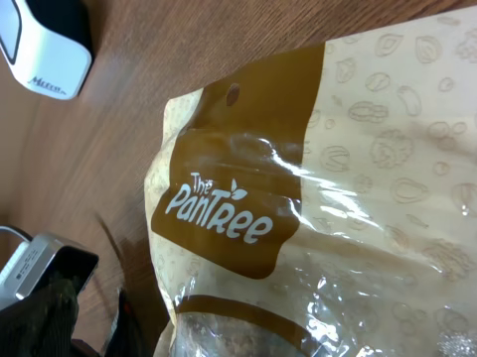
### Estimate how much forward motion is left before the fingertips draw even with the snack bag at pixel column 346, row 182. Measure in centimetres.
0.5

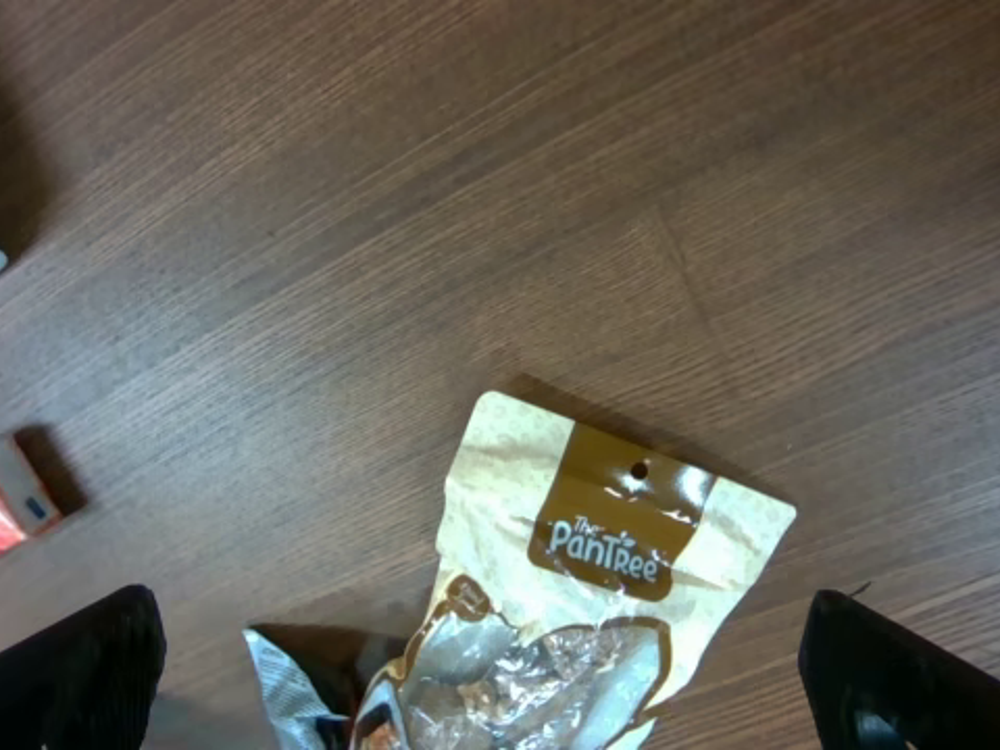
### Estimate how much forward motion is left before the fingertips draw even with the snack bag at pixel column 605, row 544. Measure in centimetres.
16.5

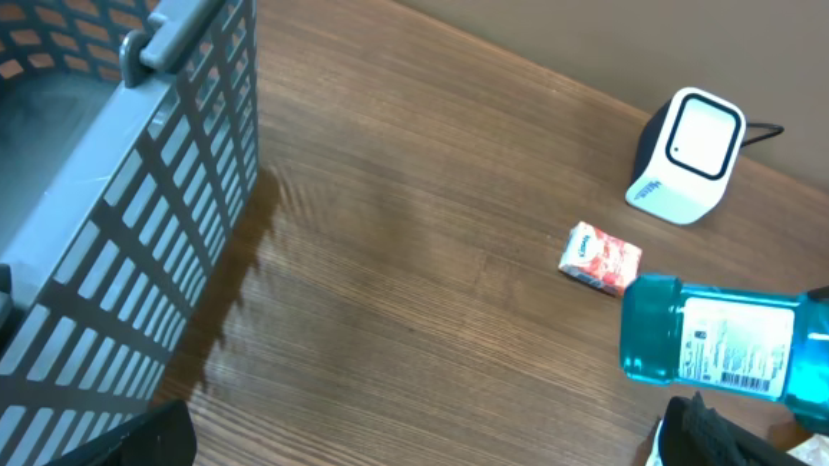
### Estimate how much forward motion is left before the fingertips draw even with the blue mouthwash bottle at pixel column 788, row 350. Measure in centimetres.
14.7

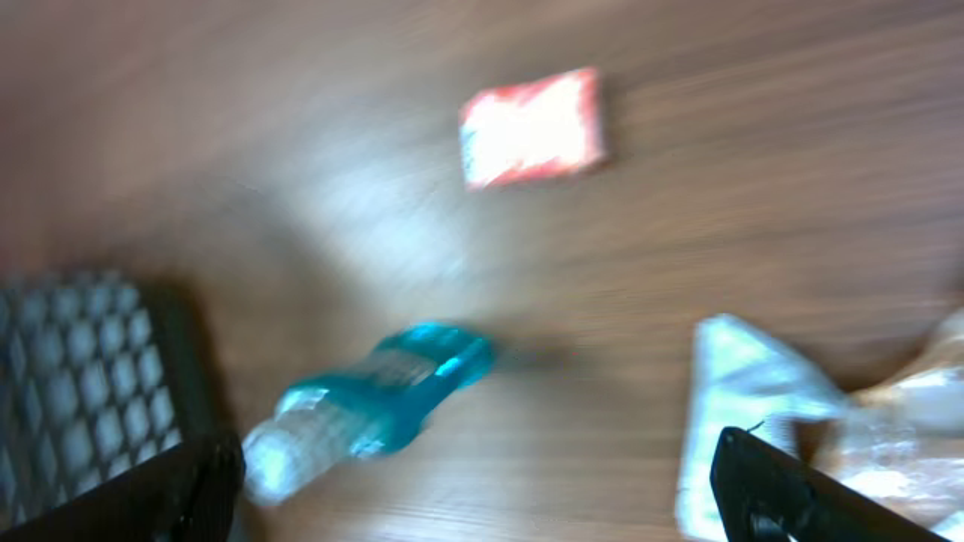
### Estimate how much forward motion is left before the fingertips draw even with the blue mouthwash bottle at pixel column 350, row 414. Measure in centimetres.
10.5

